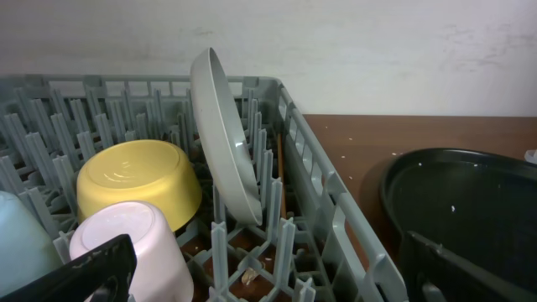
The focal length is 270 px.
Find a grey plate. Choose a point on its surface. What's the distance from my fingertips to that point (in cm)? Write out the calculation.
Where the fingertips would meet: at (267, 248), depth ~ 9.5 cm
Grey plate: at (220, 135), depth ~ 19.1 cm
Forward = object depth - fingertip depth = 19.1 - 9.5 = 9.6 cm
Right of the fingertips ~ -3.4 cm
Down from the fingertips ~ -4.5 cm
Distance = sqrt(forward**2 + right**2 + down**2) = sqrt(9.6**2 + (-3.4)**2 + (-4.5)**2) = 11.1 cm
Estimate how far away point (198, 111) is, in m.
0.199
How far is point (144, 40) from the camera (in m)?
0.531
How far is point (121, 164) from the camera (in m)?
0.252
